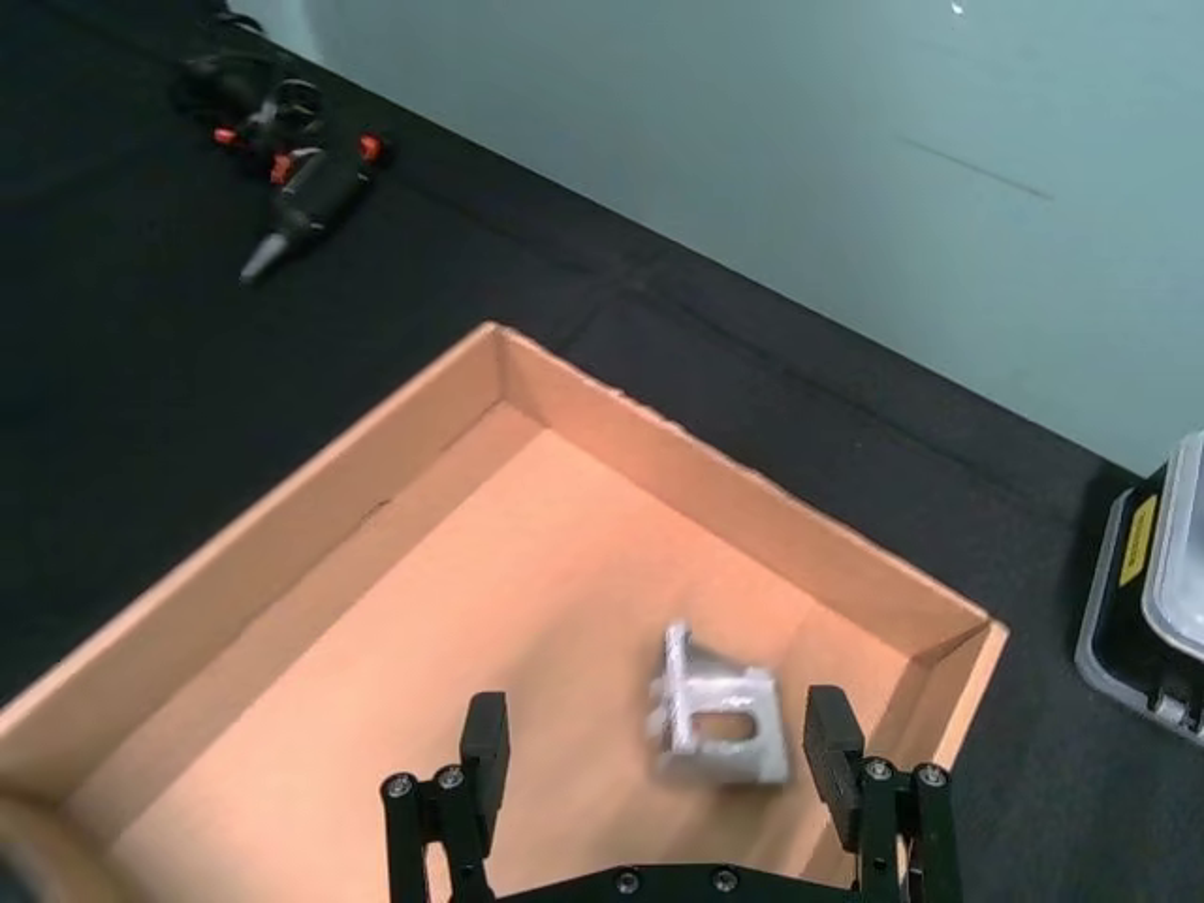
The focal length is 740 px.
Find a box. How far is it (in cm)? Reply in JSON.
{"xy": [508, 531], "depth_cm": 26.9}
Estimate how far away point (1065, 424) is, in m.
0.608
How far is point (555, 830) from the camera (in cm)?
21.0
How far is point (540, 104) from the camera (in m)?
0.744
